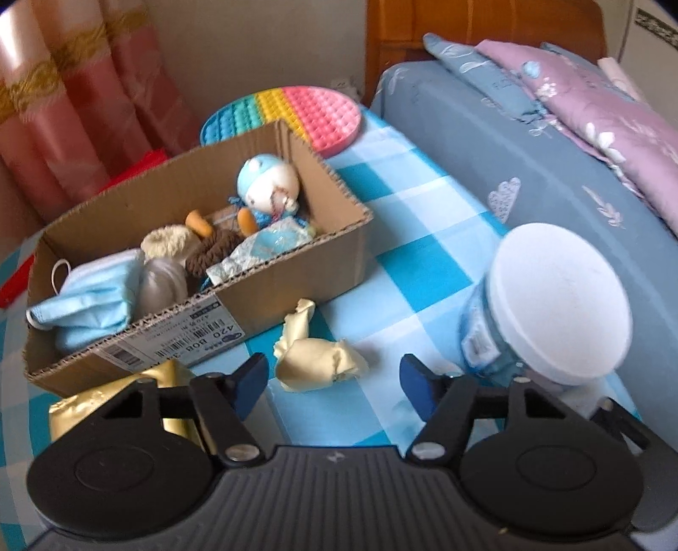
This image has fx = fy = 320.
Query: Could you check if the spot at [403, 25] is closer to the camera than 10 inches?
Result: no
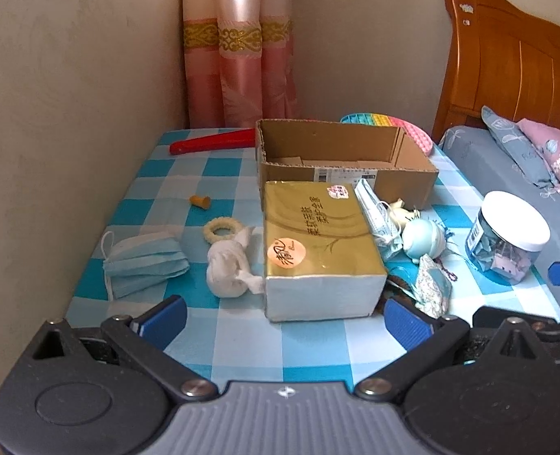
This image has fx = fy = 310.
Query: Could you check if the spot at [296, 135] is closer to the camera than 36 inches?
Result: yes
